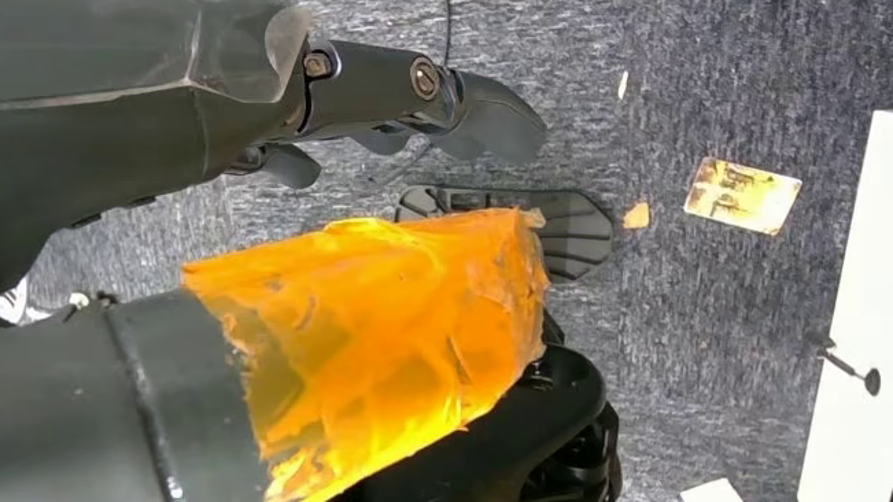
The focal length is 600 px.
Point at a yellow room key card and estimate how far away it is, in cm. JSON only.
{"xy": [741, 196], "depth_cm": 56.1}
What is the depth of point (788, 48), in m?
0.507
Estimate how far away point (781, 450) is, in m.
0.631
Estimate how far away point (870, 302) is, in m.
0.492
